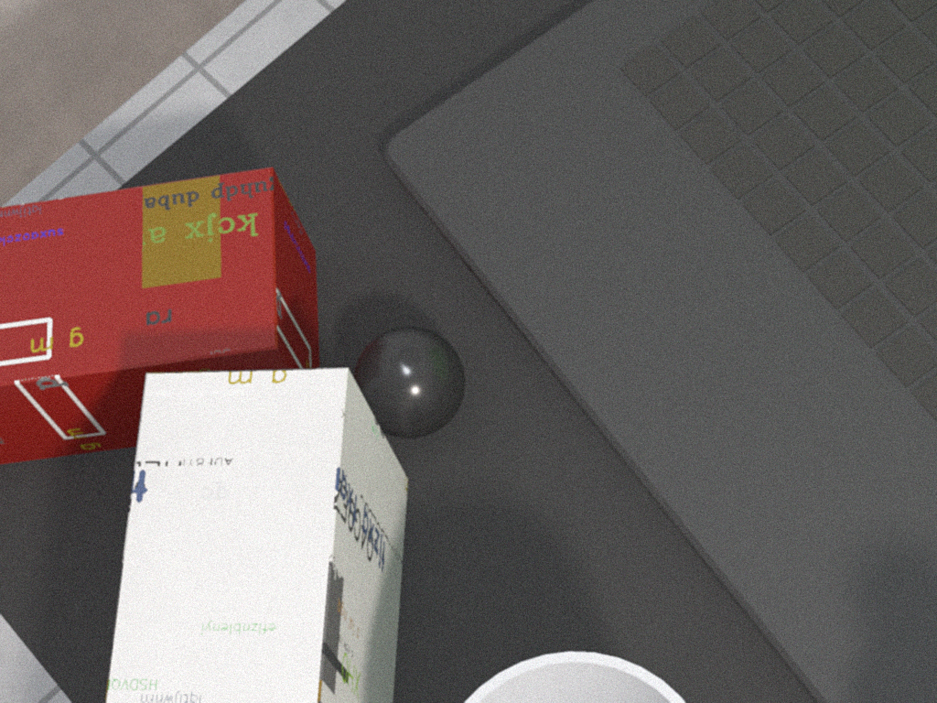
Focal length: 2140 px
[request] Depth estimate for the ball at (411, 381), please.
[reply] It's 74.0 centimetres away.
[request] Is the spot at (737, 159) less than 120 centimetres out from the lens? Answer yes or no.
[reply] yes
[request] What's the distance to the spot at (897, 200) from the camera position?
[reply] I'd estimate 76.4 centimetres.
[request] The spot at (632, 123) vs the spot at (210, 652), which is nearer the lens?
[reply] The spot at (210, 652) is closer.
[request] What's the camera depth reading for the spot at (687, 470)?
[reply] 73.6 centimetres.
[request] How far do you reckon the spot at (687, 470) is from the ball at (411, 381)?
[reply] ~10.0 centimetres
